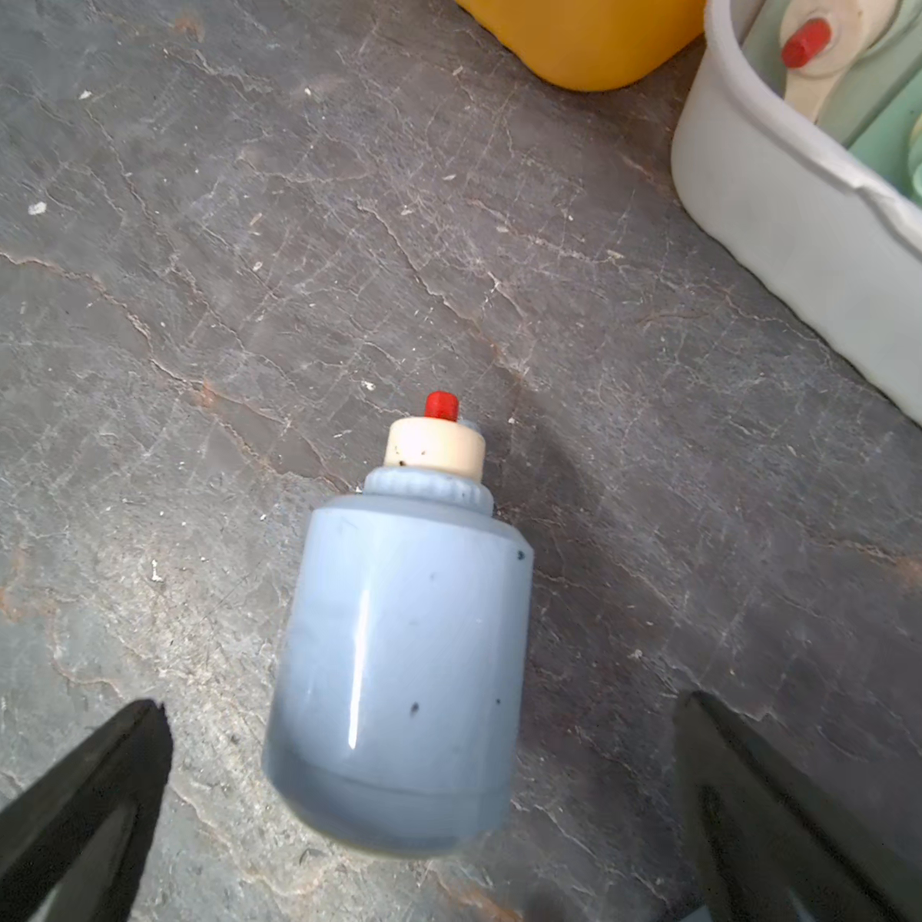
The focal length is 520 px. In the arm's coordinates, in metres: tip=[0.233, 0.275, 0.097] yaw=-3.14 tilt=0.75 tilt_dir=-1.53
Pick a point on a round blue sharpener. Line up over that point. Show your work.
Round blue sharpener: pixel (399, 655)
Going straight down, the gripper lands at: (420, 738)
Gap right in the picture ~ -0.004 m
Gap up in the picture ~ 0.013 m
Picture right, in the arm's axes = (cos(yaw), sin(yaw)) = (cos(-3.14), sin(-3.14)) = (-1.000, -0.002)
Picture up, in the arm's axes = (-sin(yaw), cos(yaw)) = (0.002, -1.000)
Move = gap right * picture right + gap up * picture up = -0.004 * (-1.000, -0.002) + 0.013 * (0.002, -1.000) = (0.004, -0.013) m
New position = tip + move = (0.233, 0.275) + (0.004, -0.013) = (0.237, 0.262) m
Distance to move = sqrt(0.004**2 + (-0.013)**2) = 0.014 m
Lined up before moving (within 0.02 m)? 0.014 < 0.02, so yes
